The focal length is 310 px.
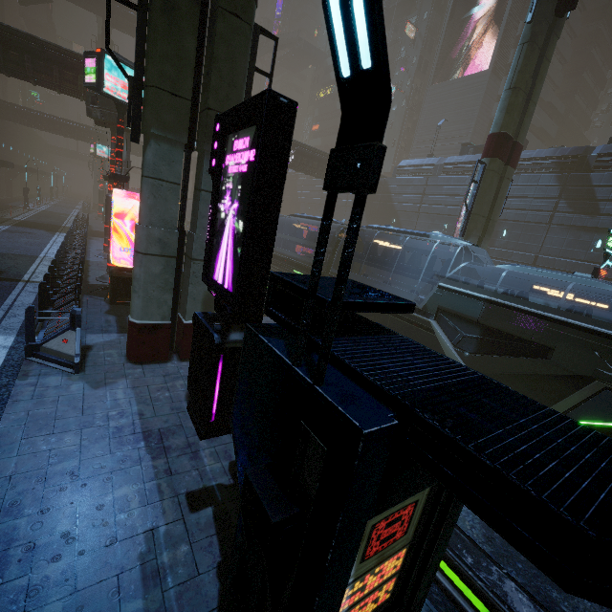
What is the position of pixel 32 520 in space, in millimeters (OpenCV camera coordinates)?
(-3590, 2823, 4023)

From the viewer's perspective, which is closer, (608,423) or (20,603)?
(20,603)

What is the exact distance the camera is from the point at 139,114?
6.78 m

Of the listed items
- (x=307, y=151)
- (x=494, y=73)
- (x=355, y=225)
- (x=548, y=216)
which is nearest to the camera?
(x=355, y=225)

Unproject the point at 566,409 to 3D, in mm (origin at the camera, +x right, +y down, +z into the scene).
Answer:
(7491, 2983, 8797)

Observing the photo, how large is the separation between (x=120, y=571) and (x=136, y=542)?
0.35 metres

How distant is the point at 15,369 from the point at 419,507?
8.74m

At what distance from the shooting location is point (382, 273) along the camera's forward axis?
36594 mm

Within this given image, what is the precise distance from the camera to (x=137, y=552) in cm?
391

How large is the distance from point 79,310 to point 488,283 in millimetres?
28820

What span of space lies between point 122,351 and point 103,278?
7.97 metres

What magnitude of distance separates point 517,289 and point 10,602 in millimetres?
29978

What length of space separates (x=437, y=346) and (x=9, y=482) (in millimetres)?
11888

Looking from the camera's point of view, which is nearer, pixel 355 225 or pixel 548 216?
pixel 355 225

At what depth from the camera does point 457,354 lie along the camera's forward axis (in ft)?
36.3

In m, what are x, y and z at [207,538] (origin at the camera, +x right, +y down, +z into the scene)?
(-1.36, 3.23, 4.24)

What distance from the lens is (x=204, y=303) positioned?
28.3 ft

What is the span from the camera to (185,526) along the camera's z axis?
171 inches

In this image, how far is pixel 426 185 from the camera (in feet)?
105

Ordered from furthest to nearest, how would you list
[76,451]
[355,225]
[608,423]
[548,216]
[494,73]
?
[494,73]
[548,216]
[608,423]
[76,451]
[355,225]

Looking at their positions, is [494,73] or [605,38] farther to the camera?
[605,38]

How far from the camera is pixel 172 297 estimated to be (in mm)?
8594

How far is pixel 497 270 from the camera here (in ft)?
85.8
